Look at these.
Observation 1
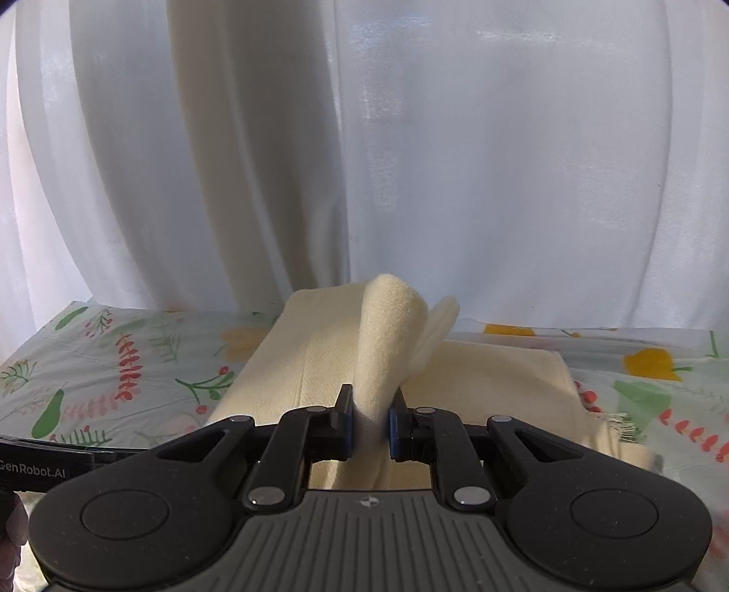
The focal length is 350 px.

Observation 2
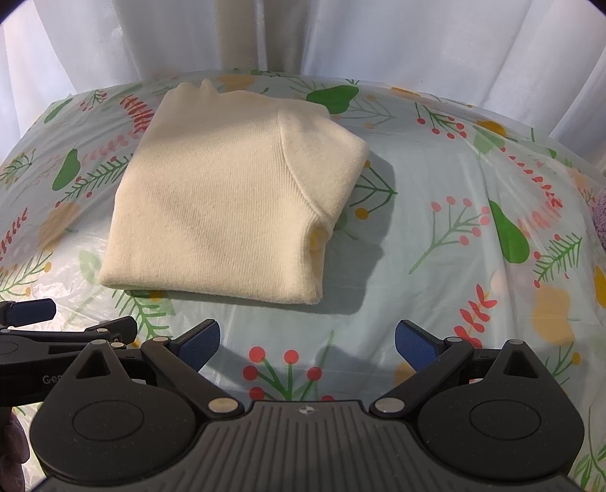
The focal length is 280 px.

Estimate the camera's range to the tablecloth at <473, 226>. About 268 millimetres
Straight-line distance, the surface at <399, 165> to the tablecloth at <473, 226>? About 108 millimetres
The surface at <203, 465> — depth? About 35 millimetres
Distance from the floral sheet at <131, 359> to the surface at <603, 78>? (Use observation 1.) About 582 millimetres
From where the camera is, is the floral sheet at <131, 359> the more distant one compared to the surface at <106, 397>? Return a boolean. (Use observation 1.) True
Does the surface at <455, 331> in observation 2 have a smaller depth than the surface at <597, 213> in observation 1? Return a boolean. True
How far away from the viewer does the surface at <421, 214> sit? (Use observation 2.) About 270 millimetres
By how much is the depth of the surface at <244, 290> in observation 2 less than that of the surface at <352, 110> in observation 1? 82 millimetres
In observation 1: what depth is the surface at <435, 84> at About 255 millimetres
